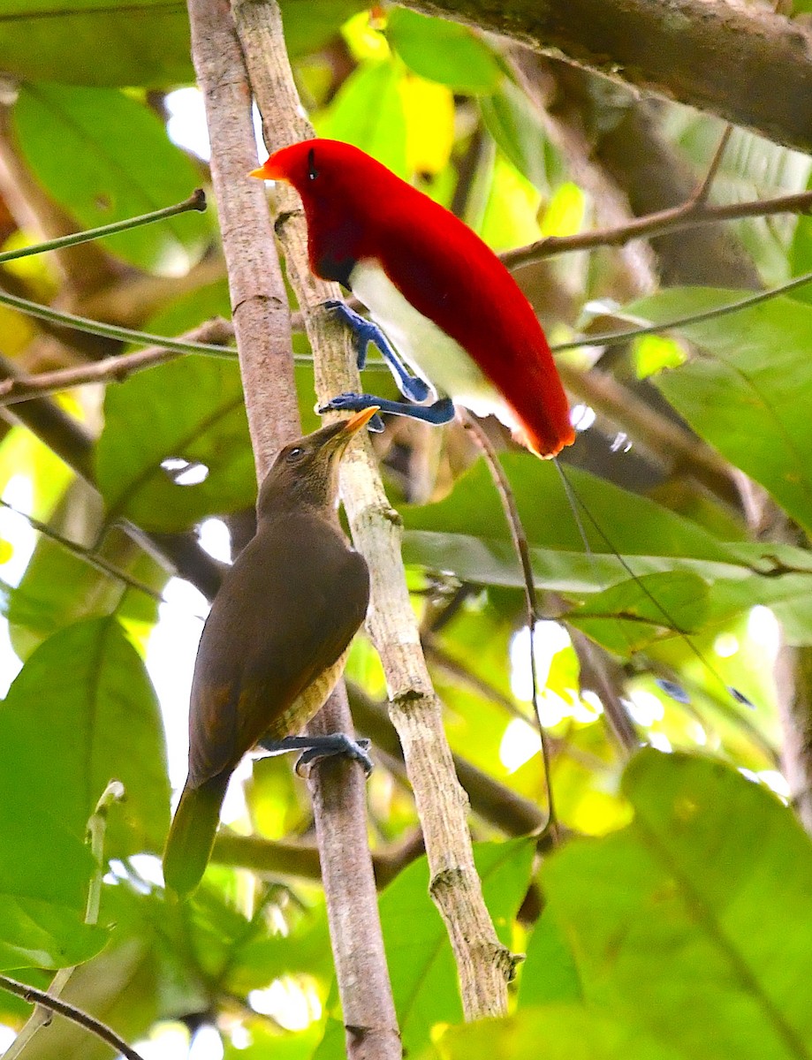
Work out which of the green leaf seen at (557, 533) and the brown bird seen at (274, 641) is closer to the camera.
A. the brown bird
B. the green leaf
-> A
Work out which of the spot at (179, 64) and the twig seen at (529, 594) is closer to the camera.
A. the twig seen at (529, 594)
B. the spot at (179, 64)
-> A
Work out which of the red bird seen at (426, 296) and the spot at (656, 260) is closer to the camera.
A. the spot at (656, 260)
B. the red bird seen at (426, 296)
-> B
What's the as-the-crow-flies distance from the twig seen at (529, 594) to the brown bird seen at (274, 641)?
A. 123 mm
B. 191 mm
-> A
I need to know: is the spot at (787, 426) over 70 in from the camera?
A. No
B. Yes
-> A
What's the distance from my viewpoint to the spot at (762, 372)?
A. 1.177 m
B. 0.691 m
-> B
